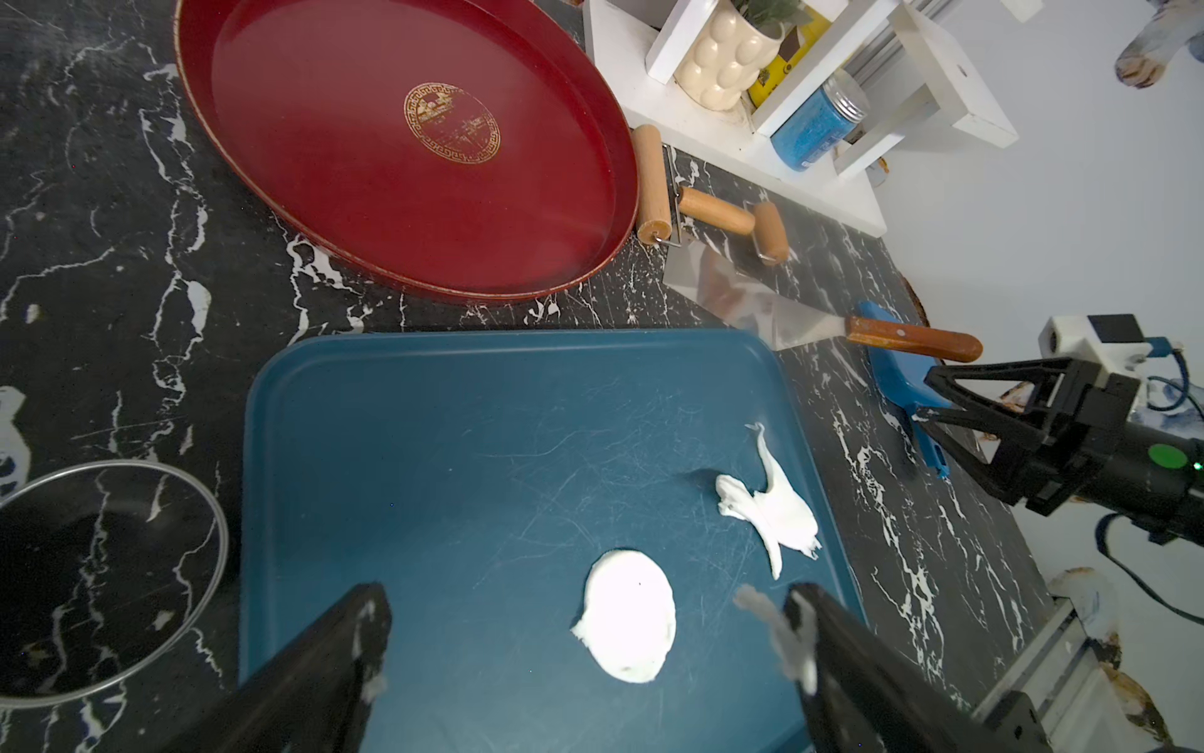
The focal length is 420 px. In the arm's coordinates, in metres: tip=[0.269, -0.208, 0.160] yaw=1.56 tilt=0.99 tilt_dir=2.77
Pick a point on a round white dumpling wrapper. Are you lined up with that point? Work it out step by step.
Round white dumpling wrapper: at (624, 629)
Where the gripper would land, going straight down: (455, 588)
Offset right in the image ≈ 0.094 m
Offset up in the image ≈ -0.021 m
Image right, in the arm's axes = (cos(yaw), sin(yaw)) = (cos(1.56), sin(1.56)) = (0.011, 1.000)
Image up, in the arm's axes = (-sin(yaw), cos(yaw)) = (-1.000, 0.011)
Move = offset right × image right + offset up × image up = 0.094 × (0.011, 1.000) + (-0.021) × (-1.000, 0.011) = (0.022, 0.094) m
New position = tip + move = (0.269, -0.208) + (0.022, 0.094) = (0.291, -0.114) m
Length of the move = √(0.022² + 0.094²) = 0.097 m
Lined up (within 0.02 m)? 0.097 ≥ 0.02, so no
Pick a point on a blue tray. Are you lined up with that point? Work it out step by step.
Blue tray: at (453, 464)
Where the gripper would land, going straight down: (455, 588)
Offset right in the image ≈ -0.009 m
Offset up in the image ≈ 0.057 m
Image right, in the arm's axes = (cos(yaw), sin(yaw)) = (cos(1.56), sin(1.56)) = (0.011, 1.000)
Image up, in the arm's axes = (-sin(yaw), cos(yaw)) = (-1.000, 0.011)
Move = offset right × image right + offset up × image up = -0.009 × (0.011, 1.000) + 0.057 × (-1.000, 0.011) = (-0.057, -0.008) m
New position = tip + move = (0.269, -0.208) + (-0.057, -0.008) = (0.212, -0.216) m
Length of the move = √((-0.057)² + (-0.008)²) = 0.058 m
Lined up (within 0.02 m)? 0.058 ≥ 0.02, so no
